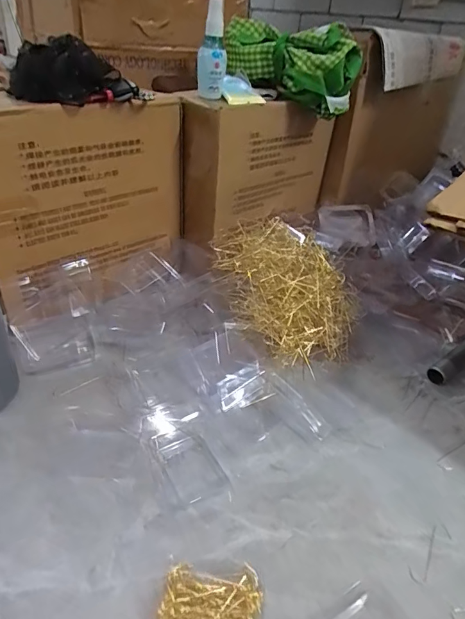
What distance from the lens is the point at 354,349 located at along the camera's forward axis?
0.568 metres

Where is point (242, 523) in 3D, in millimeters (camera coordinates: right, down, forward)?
(9, 188, 372)

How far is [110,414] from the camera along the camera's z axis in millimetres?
454

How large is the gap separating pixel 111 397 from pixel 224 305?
17.4 centimetres

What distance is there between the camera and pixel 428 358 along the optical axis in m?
0.575

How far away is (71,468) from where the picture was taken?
40.0cm

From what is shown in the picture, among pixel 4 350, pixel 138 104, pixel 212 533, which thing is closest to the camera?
pixel 212 533

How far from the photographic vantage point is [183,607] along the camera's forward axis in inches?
11.91

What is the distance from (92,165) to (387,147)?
2.005ft

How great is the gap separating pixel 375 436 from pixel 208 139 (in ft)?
1.409

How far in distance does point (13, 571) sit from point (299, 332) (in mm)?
361

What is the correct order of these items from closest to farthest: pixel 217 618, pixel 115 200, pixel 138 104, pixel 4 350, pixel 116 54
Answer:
pixel 217 618 < pixel 4 350 < pixel 138 104 < pixel 115 200 < pixel 116 54

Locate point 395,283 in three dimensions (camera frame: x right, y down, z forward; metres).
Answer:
(0.266, -0.043, 0.676)

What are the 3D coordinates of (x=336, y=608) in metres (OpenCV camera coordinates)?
(0.080, 0.229, 0.326)

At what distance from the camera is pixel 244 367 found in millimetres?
495

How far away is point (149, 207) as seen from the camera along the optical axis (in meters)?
0.609

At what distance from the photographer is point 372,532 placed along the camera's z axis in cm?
37.2

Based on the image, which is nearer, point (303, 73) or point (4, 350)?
point (4, 350)

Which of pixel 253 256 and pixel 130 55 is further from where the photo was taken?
pixel 130 55

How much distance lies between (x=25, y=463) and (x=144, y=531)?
133mm

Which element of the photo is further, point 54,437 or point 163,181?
point 163,181

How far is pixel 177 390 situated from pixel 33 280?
0.232 meters

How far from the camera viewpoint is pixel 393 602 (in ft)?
1.085
